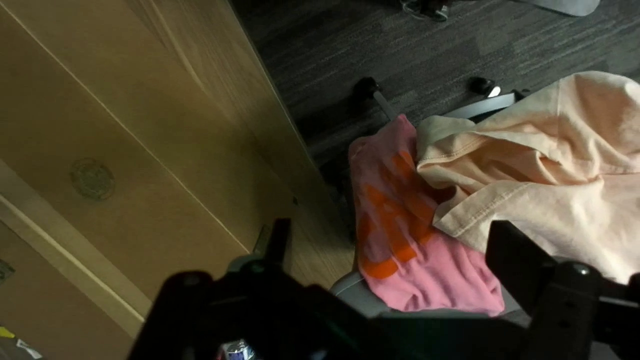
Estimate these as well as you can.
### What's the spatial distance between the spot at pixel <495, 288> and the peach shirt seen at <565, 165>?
133 millimeters

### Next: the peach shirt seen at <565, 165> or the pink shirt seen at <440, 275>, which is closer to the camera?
the peach shirt

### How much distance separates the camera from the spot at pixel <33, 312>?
494 millimeters

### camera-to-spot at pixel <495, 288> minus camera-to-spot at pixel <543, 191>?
76 millimeters

